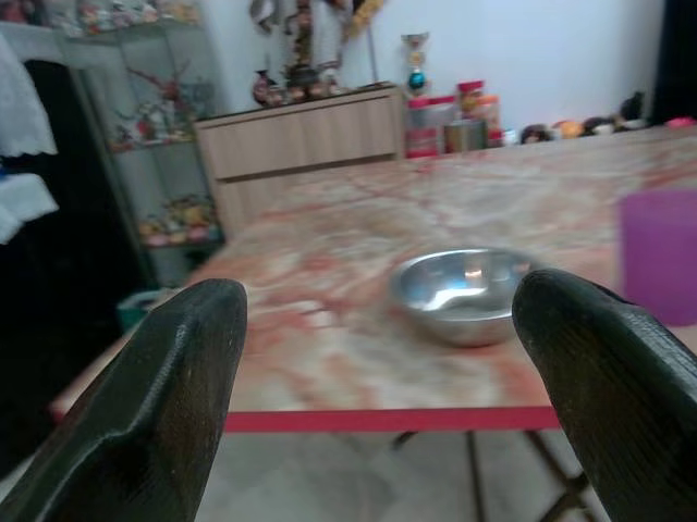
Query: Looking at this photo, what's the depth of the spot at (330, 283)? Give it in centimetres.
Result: 47.1 centimetres
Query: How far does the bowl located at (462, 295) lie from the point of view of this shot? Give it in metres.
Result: 0.371 metres
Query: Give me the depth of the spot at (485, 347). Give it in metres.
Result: 0.320 metres
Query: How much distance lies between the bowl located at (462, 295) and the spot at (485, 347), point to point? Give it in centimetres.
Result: 6.2 centimetres
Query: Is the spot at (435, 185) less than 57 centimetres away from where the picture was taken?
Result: no
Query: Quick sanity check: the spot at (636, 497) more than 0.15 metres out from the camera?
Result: no
